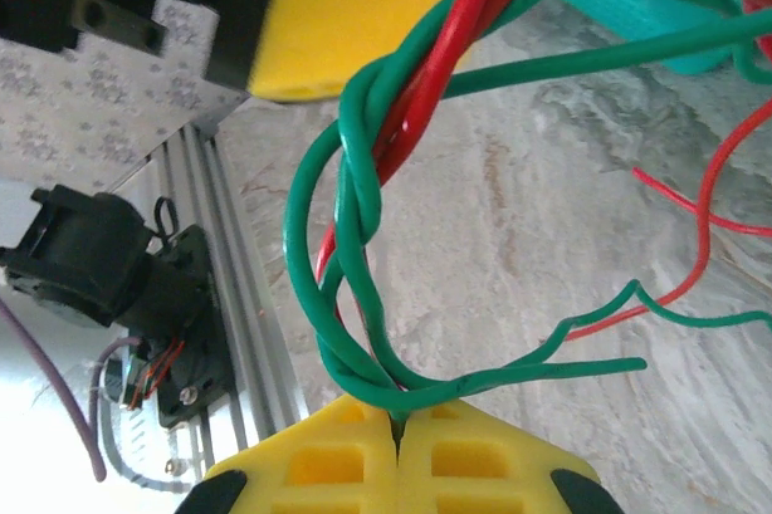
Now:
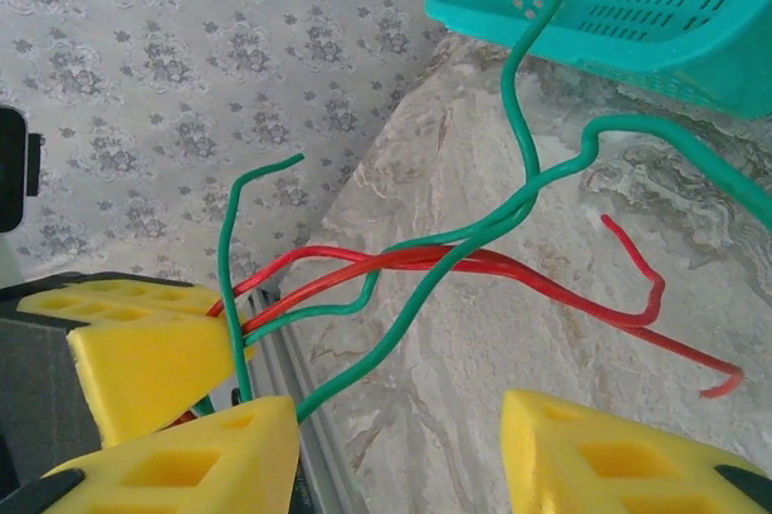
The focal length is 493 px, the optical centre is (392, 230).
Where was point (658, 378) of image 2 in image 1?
[553, 243]
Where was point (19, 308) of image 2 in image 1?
moved
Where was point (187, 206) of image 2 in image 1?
hidden
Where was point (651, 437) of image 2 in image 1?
on the gripper
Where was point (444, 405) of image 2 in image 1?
[369, 242]
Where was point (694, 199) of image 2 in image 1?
[621, 123]
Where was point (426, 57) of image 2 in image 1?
out of view
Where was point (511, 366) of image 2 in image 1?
[437, 220]
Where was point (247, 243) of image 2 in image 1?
[194, 72]
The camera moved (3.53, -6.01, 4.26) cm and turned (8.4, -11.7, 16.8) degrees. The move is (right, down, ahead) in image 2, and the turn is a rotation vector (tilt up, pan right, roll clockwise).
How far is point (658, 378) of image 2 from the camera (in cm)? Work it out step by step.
Match in image 1: (553, 243)
Lens distortion: small
Corrected for the turn = (553, 243) rotated by (-8.4, 11.7, -16.8) degrees = (682, 252)
Shift in y = 252 - 378 = -126 px
Pixels from centre = 252 - 230 = 22 px
Depth = (focal length · move down - pixels from centre · move ahead) / shift = (493 · (-6.01) - 22 · 4.26) / (-126) = (-2962.93 - 93.72) / (-126) = -3056.65 / (-126) = 24.3 cm
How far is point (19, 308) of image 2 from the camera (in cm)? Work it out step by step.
Match in image 1: it moved, so can't triangulate
Estimated depth ≈ 13.2 cm
